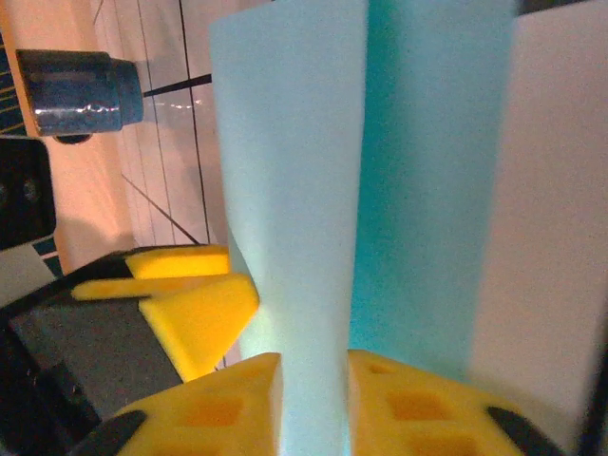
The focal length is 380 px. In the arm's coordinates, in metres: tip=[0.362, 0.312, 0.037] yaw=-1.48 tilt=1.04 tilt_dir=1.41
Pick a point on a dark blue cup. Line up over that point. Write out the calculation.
Dark blue cup: at (81, 92)
Where the gripper would land: (381, 343)
Error right in the picture ≈ -0.279 m
Error up in the picture ≈ 0.095 m
Picture right, in the arm's axes = (cos(yaw), sin(yaw)) = (cos(-1.48), sin(-1.48)) = (0.091, -0.996)
Picture up, in the arm's axes = (-sin(yaw), cos(yaw)) = (0.996, 0.091)
Move = error right × picture right + error up × picture up = -0.279 × (0.091, -0.996) + 0.095 × (0.996, 0.091) = (0.069, 0.287) m
Goal = tip + move = (0.362, 0.312) + (0.069, 0.287) = (0.431, 0.599) m
Distance to move = √(0.069² + 0.287²) = 0.295 m
Lined up already (within 0.02 m)? 0.295 ≥ 0.02, so no
